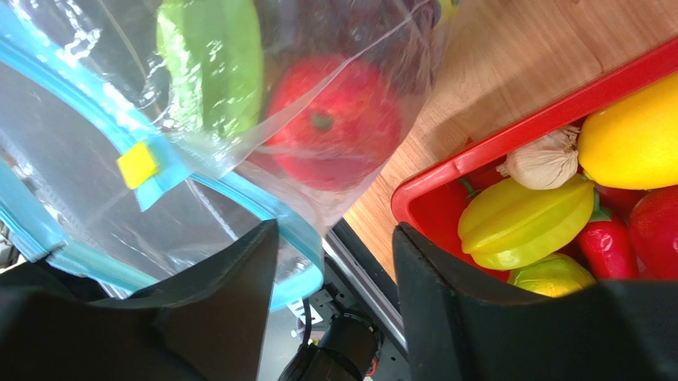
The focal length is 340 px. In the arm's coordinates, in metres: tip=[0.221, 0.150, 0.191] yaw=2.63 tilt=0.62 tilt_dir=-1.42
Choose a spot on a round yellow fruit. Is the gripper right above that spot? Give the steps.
Round yellow fruit: pixel (629, 131)
Where the gripper would land: (333, 228)
Error right in the picture: about 0.127 m
Error up in the picture: about 0.029 m
Picture right, in the arm's axes = (cos(yaw), sin(yaw)) = (cos(2.63), sin(2.63)) = (-0.872, 0.490)
Picture up, in the arm's axes = (-sin(yaw), cos(yaw)) = (-0.490, -0.872)
Move = error right * picture right + error up * picture up = 0.127 * (-0.872, 0.490) + 0.029 * (-0.490, -0.872) = (-0.125, 0.037) m
New position = tip + move = (0.221, 0.150) + (-0.125, 0.037) = (0.096, 0.187) m
Length of the move = sqrt((-0.125)^2 + 0.037^2) = 0.130 m
Lined up (within 0.02 m)? 0.130 >= 0.02, so no
